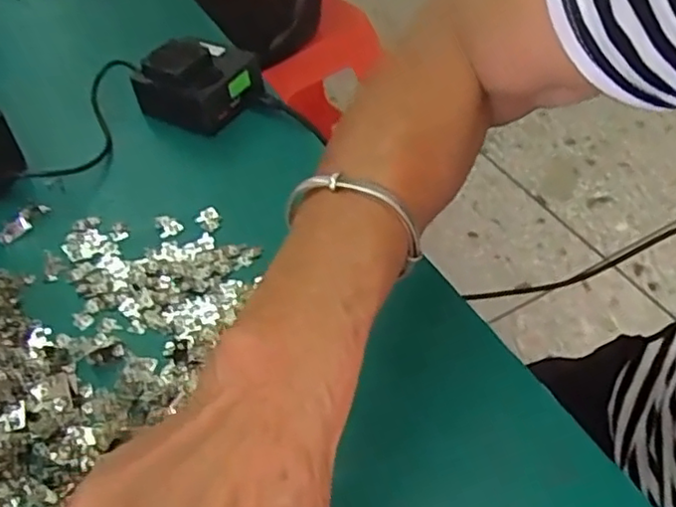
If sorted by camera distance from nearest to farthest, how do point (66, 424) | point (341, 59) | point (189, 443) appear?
point (189, 443) < point (66, 424) < point (341, 59)

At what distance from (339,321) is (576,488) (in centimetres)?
19.2

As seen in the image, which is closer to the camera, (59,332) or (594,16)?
(594,16)

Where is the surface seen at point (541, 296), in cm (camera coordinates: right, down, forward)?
(39.0, 8.3, 127.9)

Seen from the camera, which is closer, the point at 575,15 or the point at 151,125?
the point at 575,15

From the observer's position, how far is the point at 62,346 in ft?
1.243

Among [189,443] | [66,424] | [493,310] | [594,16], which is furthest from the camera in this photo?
[493,310]

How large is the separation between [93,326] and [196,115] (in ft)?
0.604

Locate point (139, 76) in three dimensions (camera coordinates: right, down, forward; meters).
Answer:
(-0.149, -0.134, 0.502)

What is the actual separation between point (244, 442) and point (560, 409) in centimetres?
20.8

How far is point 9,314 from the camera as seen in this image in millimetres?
394

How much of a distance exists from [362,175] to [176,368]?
16.1cm

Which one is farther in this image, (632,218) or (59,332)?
(632,218)

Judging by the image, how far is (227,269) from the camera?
413 mm

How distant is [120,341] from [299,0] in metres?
0.791

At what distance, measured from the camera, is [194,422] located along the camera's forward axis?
0.216m

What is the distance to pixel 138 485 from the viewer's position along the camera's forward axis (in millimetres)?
200

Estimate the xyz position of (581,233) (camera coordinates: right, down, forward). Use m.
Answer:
(0.508, -0.043, 1.393)

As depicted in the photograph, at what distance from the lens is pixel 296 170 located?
0.542 metres

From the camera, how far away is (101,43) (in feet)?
2.400

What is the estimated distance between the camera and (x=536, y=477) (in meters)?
0.351

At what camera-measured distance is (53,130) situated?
803 millimetres

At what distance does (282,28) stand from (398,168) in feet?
2.788
